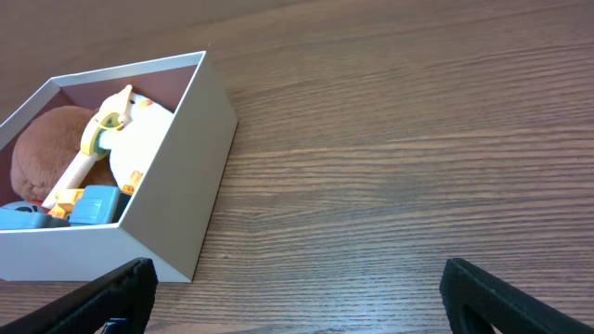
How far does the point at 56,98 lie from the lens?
0.32 m

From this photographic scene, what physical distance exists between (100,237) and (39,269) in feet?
0.39

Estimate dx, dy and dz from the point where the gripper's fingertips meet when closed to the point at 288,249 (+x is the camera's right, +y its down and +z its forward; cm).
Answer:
(-0.5, 3.2, 14.7)

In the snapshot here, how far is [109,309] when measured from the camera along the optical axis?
0.244ft

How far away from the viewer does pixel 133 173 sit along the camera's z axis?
0.25m

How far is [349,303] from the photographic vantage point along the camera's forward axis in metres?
0.21

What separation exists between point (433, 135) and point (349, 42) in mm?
213

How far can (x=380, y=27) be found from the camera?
1.433 feet

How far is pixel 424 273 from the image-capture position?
0.21 meters

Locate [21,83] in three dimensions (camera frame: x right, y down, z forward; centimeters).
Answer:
(-54.5, -16.6, 59.7)

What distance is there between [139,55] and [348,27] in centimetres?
38.5

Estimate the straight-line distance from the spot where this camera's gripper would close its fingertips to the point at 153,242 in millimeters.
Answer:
143

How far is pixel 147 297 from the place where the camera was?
92mm

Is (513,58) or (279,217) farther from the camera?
(513,58)

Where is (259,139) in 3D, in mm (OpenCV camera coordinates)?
(-39, -29, 335)

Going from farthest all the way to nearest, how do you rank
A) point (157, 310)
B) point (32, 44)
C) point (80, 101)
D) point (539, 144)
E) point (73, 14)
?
point (32, 44) > point (73, 14) > point (80, 101) > point (539, 144) > point (157, 310)

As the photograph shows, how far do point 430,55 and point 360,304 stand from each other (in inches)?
12.11

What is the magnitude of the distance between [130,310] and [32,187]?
254 millimetres

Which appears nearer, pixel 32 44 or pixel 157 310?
pixel 157 310

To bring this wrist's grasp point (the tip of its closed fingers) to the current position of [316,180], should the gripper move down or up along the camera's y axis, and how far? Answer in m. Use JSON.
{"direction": "up", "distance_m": 0.021}

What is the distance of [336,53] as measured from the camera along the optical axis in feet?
1.36

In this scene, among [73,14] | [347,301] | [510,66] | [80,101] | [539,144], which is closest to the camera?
[347,301]

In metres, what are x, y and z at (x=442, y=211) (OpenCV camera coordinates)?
(0.116, 0.035, 0.234)

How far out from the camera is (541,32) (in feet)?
1.15

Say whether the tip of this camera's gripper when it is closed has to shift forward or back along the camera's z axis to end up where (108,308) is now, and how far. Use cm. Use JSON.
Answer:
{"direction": "back", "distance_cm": 2.1}

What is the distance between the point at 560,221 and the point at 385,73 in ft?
0.74

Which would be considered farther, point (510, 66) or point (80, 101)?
point (80, 101)
